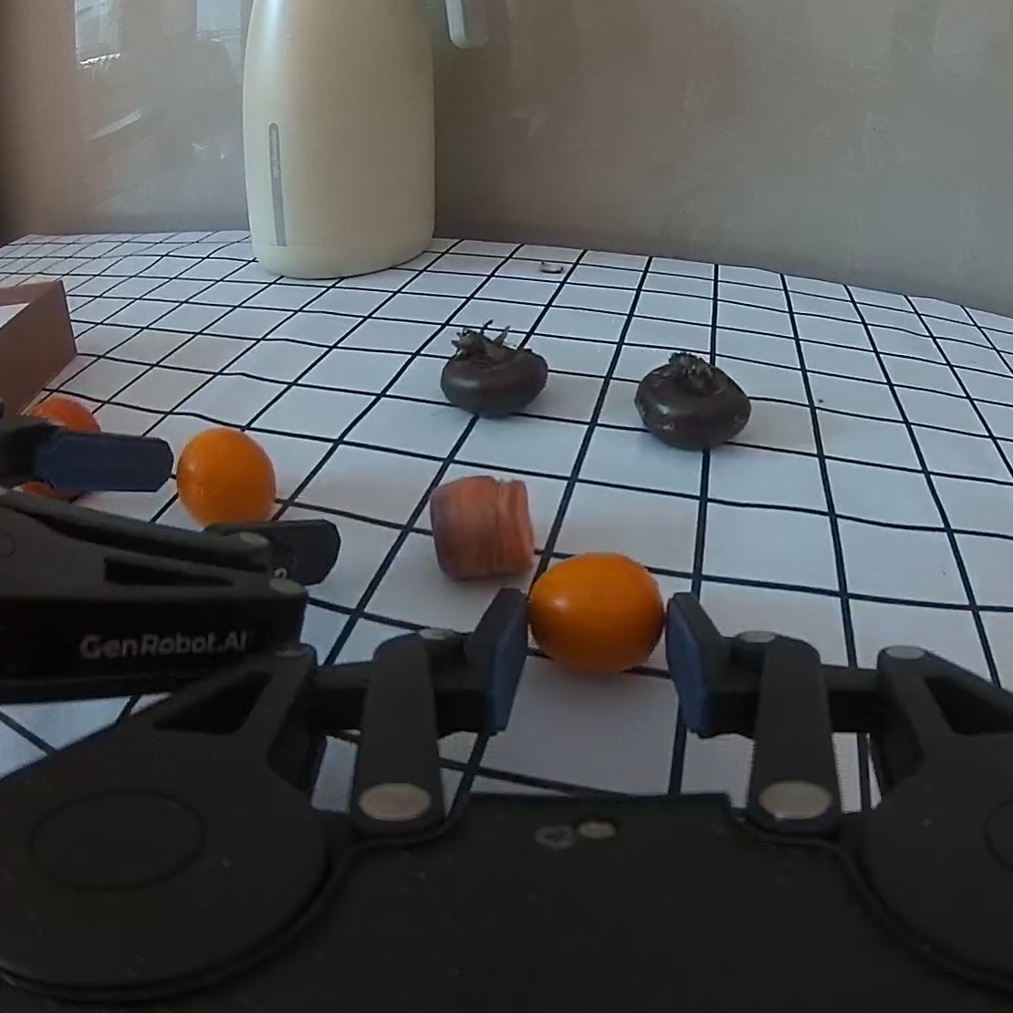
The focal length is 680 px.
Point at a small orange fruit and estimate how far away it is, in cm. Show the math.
Pixel: (597, 612)
Edges: (595, 553), (595, 674)
Apparent size = 674 - 553 = 121 px
True size ≈ 2.6 cm
Distance from the camera = focal length × true size / apparent size = 680 × 2.6 / 121 = 14.6 cm
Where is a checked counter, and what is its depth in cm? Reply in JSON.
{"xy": [934, 466], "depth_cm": 26.8}
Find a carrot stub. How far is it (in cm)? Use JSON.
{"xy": [483, 527], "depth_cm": 18.6}
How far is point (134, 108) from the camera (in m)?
0.491
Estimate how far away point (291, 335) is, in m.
0.340
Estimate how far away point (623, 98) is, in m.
0.443
